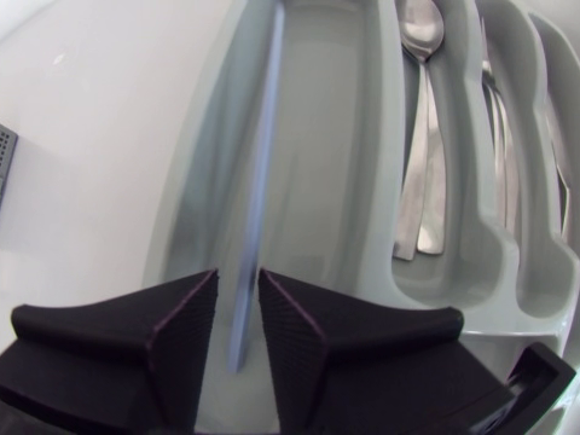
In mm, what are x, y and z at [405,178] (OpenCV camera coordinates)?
(65, -21, 143)

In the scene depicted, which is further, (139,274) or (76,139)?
(76,139)

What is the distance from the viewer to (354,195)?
5.56 inches

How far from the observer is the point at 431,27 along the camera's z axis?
5.70 inches

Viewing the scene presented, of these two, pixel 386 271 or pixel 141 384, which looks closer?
pixel 141 384

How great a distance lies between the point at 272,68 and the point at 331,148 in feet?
0.223

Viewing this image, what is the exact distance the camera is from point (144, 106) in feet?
0.569

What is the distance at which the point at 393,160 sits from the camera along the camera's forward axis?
0.098m

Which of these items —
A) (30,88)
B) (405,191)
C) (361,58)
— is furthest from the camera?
(30,88)

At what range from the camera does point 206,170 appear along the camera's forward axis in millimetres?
119

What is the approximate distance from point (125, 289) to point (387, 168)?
0.159 m

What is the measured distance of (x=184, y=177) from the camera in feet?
0.344

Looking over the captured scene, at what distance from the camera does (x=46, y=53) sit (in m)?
0.227

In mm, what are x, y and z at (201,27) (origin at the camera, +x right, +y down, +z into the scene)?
(-70, -166, 188)

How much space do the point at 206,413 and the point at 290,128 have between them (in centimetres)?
17.7

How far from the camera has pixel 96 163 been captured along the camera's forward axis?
0.548 ft

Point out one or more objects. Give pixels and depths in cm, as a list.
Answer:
- blurred blue stick [259,207]: 14.6 cm

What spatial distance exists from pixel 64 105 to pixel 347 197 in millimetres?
275
